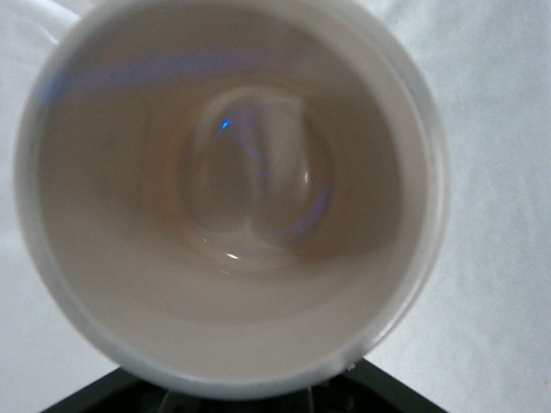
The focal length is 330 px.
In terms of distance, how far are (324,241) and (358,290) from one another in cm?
4.7

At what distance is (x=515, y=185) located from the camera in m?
0.271

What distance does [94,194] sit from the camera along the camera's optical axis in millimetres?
89

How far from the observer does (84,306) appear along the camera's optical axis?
0.073 metres

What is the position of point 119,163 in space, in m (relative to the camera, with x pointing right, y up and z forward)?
(-0.048, 0.014, 0.101)

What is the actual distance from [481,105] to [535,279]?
0.488ft

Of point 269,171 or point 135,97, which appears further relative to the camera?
point 269,171

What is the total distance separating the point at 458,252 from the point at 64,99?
27.9cm

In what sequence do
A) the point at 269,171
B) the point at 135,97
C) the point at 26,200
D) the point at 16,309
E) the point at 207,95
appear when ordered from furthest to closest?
the point at 16,309
the point at 269,171
the point at 207,95
the point at 135,97
the point at 26,200

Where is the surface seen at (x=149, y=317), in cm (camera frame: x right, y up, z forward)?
(-3.3, -2.8, 8.4)

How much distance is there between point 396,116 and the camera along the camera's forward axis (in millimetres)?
155

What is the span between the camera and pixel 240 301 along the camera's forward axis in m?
0.116

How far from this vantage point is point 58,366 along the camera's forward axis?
0.246 meters

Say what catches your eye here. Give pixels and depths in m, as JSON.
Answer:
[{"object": "white mug", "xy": [233, 198], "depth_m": 0.157}]

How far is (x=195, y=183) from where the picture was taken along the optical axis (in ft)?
0.497

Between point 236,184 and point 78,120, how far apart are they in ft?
0.265

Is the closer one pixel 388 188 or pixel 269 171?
pixel 388 188

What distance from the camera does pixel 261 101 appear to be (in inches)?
5.83
